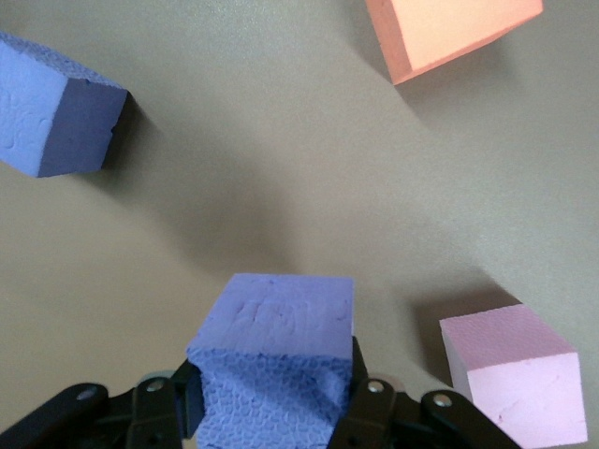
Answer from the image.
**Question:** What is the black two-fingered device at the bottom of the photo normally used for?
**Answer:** It is used for grasping and holding objects.

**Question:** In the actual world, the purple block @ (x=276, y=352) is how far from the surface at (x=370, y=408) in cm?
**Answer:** About 3.7 centimetres, straight-line.

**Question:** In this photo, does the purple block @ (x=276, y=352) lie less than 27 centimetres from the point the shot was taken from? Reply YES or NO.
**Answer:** YES

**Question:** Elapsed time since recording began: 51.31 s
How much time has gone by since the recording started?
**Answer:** 51.31 seconds have gone by since the recording started.

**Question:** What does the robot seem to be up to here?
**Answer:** Picking up foam blocks

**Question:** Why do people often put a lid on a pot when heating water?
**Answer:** A lid traps heat and steam, so the water boils faster.

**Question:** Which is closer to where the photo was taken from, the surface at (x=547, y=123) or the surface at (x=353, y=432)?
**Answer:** Should be the surface at (x=353, y=432).

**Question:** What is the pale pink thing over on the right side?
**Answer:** A foam cube

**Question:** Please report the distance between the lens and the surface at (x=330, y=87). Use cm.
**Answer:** Looks like 22.7 centimetres.

